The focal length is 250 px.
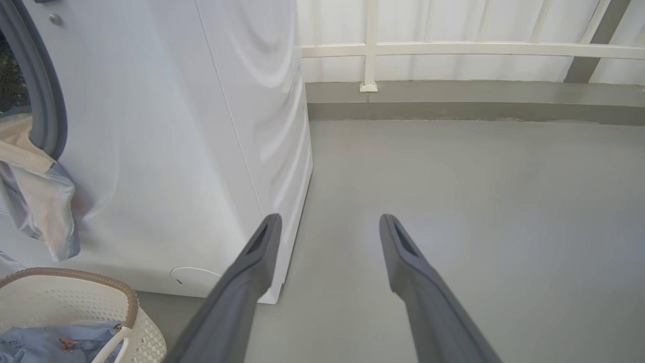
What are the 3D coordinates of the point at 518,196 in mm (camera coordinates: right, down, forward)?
(459, 31, 576)

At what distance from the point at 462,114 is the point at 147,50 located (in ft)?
3.086

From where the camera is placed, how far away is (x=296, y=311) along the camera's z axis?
41.2cm

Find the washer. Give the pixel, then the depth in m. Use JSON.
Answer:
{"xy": [177, 150], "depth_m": 0.210}

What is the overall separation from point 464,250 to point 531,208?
217 mm

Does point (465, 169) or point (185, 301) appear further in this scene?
point (465, 169)

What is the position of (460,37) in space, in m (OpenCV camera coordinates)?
(0.463, -0.497, 0.823)

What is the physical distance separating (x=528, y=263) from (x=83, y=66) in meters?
0.667

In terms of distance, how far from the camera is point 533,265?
44.0 centimetres

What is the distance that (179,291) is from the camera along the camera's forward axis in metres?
0.407

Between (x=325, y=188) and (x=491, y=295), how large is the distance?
0.401 meters

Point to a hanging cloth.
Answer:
(36, 201)

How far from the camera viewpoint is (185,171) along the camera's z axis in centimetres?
22.5

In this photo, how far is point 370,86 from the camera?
36.11 inches

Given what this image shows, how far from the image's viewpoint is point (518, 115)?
33.21 inches

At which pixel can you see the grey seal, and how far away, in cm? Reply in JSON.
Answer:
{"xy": [51, 100], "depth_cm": 20.7}

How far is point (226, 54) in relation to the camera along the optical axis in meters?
0.221

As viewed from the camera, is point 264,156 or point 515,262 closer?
point 264,156

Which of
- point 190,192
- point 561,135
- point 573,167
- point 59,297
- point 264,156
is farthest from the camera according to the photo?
point 561,135

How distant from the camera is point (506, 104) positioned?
0.826 metres
